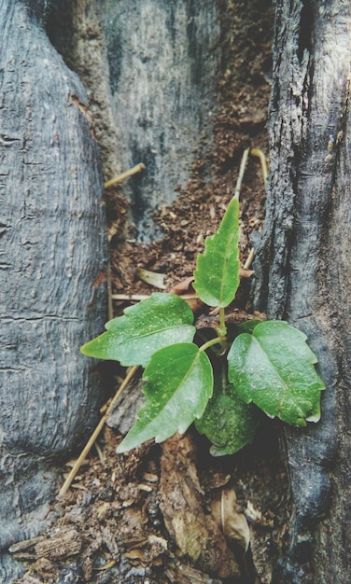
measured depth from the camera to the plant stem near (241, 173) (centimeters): 36.6
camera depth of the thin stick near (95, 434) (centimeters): 34.6
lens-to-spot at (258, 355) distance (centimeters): 30.5
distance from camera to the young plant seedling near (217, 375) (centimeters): 32.5
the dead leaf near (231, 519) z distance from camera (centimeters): 32.8
